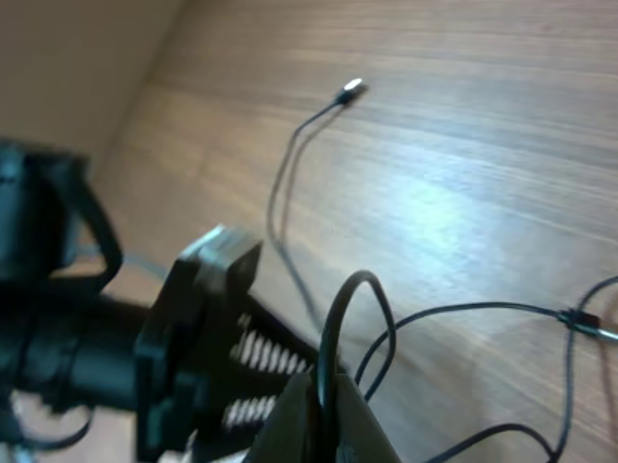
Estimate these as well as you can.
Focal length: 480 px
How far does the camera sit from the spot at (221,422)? 25.1 cm.
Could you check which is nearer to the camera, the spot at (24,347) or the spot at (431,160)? The spot at (24,347).
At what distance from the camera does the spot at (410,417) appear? 33.8 cm.
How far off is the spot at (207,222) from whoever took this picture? 55.2 cm.
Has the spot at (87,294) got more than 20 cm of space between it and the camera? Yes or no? Yes.
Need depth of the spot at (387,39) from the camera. 45.7 cm.
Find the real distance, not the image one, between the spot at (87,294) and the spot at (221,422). 9.5 cm.
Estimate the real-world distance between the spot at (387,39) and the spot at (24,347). 39.1 cm.
